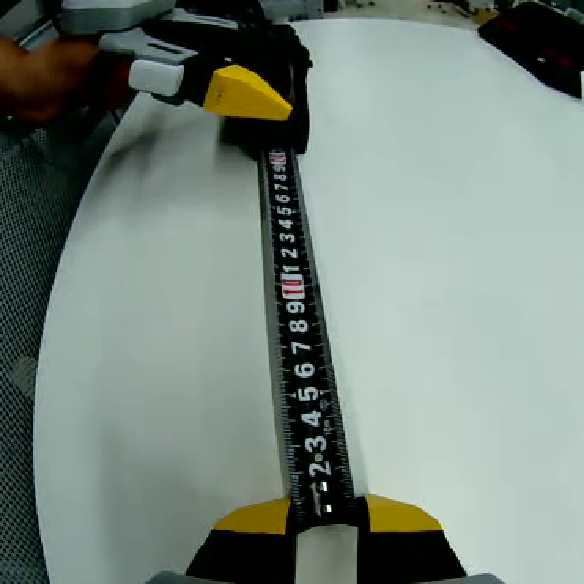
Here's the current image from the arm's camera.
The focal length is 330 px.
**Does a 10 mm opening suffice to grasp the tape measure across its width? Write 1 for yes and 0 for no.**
0

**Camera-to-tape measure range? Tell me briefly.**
About 118 mm from the camera.

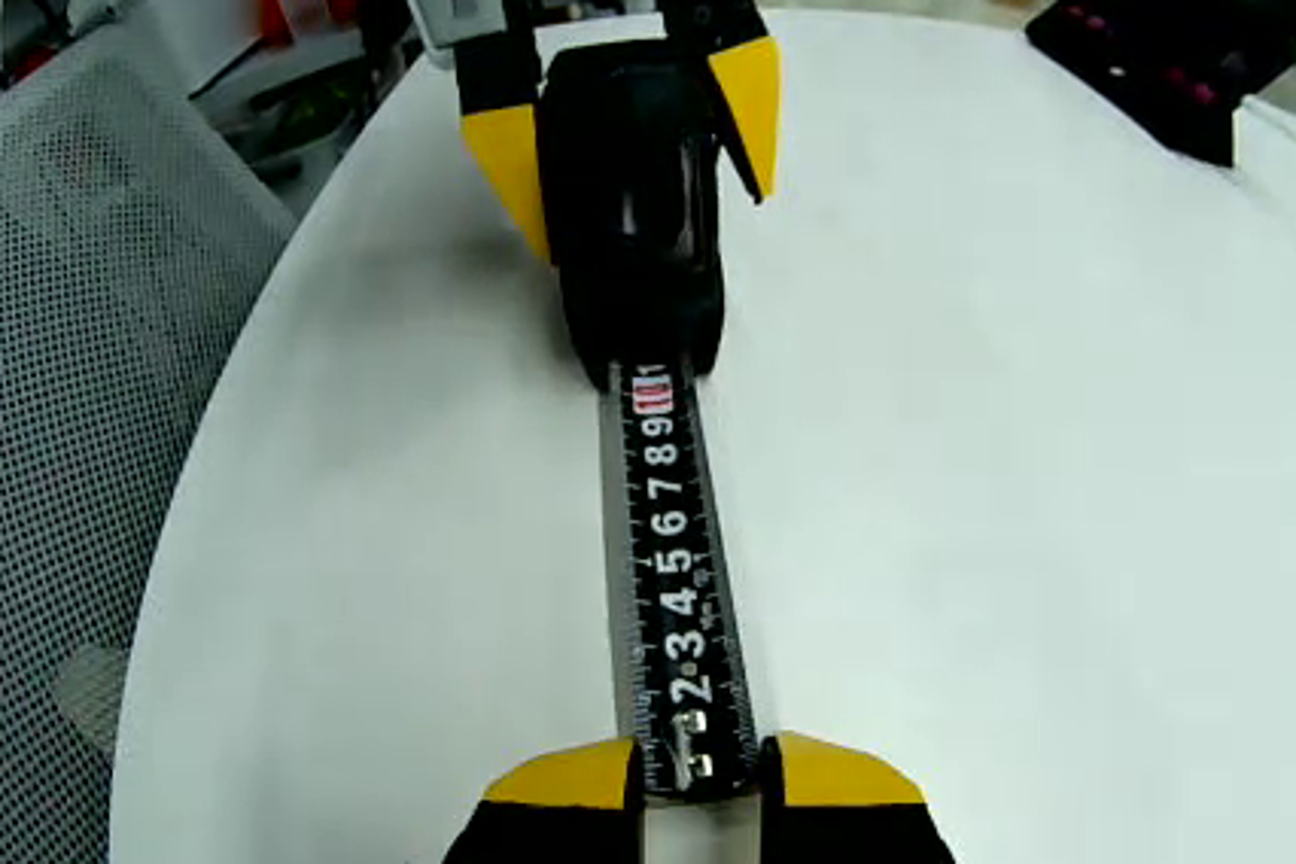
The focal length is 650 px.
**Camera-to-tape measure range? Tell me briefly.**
About 117 mm from the camera.

